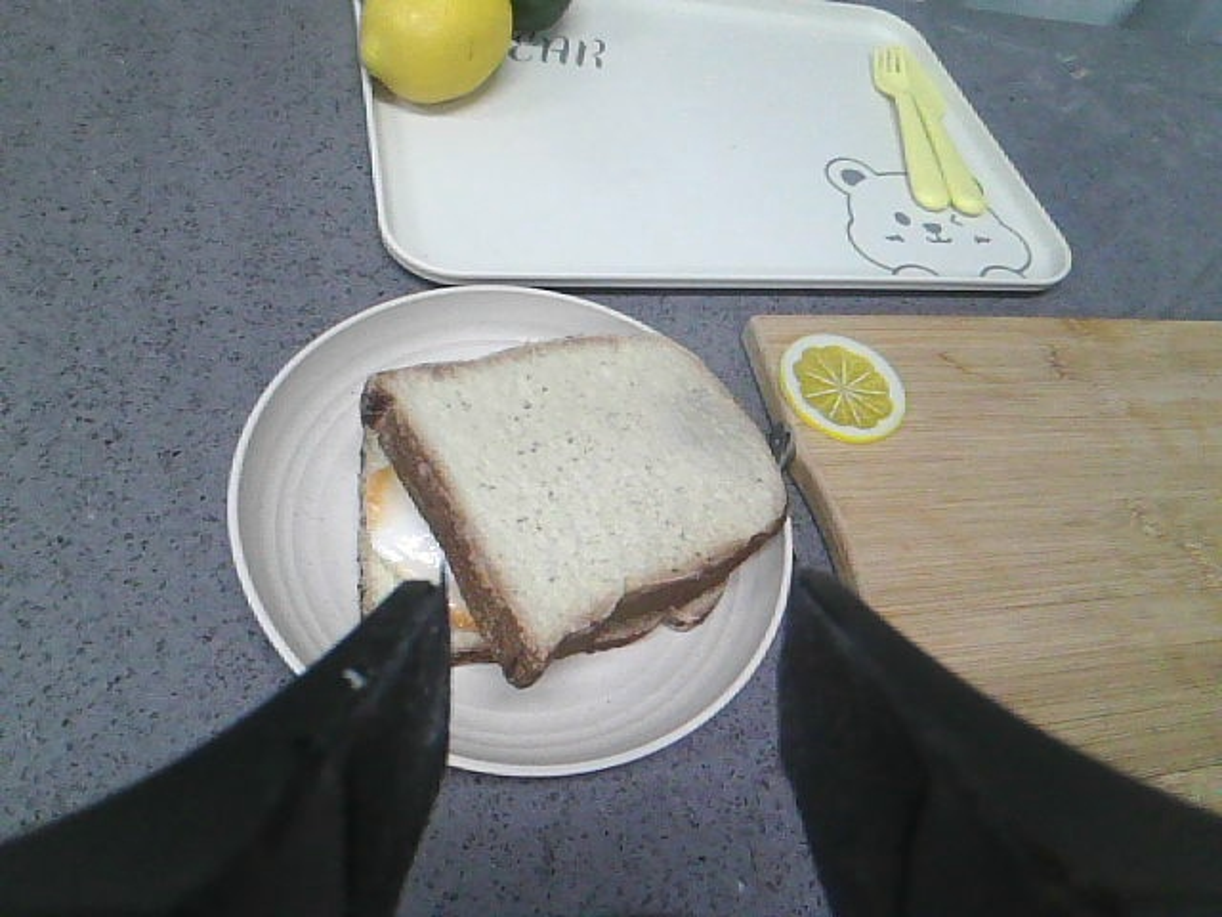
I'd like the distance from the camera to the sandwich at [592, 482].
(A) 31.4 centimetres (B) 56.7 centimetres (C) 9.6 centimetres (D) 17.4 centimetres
(A) 31.4 centimetres
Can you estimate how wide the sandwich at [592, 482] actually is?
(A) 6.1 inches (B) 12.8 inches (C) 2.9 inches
(A) 6.1 inches
